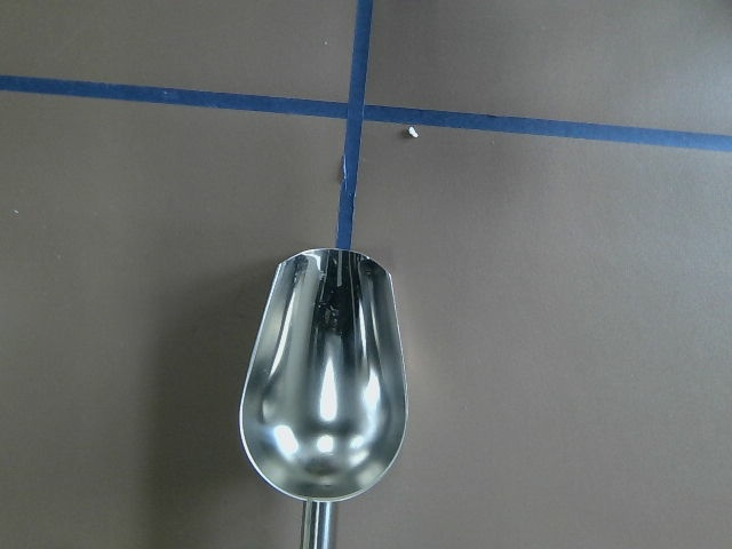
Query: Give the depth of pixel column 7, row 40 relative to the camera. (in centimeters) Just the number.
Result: 34.0
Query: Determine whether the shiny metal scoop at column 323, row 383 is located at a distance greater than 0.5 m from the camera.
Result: no
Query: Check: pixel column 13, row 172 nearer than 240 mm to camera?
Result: no
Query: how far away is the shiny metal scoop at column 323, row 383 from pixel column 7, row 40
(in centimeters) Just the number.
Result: 30.1
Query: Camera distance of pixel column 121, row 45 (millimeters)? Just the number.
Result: 339
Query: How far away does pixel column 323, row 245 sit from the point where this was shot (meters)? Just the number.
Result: 0.341
